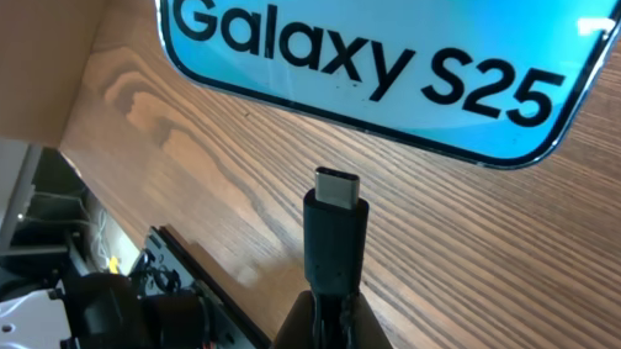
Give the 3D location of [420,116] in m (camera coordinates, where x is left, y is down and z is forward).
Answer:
(-0.017, -0.009, 0.062)

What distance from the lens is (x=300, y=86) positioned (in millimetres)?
65

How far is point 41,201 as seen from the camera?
2.25 m

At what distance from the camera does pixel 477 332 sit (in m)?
0.29

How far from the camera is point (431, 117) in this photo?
61mm

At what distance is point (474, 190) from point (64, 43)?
73.2 centimetres

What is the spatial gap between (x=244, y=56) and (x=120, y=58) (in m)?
0.71

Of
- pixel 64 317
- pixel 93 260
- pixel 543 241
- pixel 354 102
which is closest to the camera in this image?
pixel 354 102

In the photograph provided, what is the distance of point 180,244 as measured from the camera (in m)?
0.52

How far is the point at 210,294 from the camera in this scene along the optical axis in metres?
0.44

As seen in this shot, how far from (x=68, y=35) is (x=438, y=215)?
2.336 feet

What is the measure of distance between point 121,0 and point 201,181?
1.357 ft

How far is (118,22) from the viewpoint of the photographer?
0.69 metres

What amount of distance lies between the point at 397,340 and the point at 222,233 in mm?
235

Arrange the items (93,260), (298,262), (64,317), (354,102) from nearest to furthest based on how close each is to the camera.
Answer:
1. (354,102)
2. (64,317)
3. (298,262)
4. (93,260)

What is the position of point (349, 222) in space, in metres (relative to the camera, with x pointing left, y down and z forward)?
(-0.008, 0.009, 0.077)

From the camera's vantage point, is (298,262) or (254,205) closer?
(298,262)

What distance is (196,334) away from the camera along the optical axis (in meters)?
0.41

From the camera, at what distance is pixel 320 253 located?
0.08 m

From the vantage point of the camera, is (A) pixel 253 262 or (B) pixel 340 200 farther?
(A) pixel 253 262

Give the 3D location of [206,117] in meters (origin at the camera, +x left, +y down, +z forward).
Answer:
(0.131, -0.072, 0.514)

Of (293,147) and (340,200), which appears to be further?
(293,147)

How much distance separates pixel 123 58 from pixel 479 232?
619 mm
